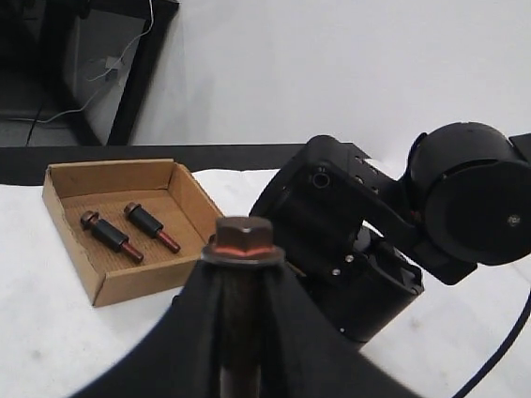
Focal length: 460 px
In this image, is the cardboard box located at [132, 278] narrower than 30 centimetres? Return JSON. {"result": true}
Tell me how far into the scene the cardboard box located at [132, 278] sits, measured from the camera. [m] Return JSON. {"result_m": 0.398}
